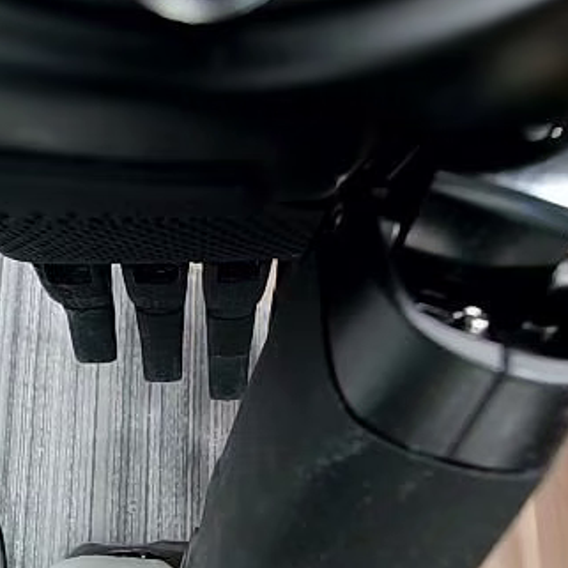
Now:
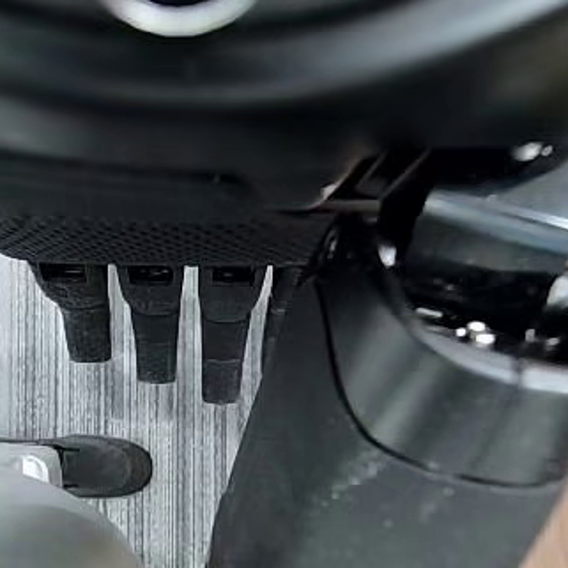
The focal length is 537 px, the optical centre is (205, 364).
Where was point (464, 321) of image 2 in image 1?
on the gripper
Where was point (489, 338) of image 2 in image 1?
on the gripper
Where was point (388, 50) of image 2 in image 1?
moved
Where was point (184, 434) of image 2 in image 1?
hidden
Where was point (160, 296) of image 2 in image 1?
on the gripper
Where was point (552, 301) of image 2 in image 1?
on the gripper
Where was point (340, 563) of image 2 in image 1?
moved
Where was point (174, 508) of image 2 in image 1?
out of view
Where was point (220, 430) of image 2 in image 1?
hidden
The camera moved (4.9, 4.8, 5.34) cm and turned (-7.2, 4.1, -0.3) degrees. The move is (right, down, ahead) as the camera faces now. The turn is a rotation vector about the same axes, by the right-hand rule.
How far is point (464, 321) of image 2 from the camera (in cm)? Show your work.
In image 1: it moves with the camera, so can't triangulate
Depth by eye ≈ 6.2 cm
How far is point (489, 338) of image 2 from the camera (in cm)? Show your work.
In image 1: it moves with the camera, so can't triangulate
Depth by eye ≈ 5.8 cm
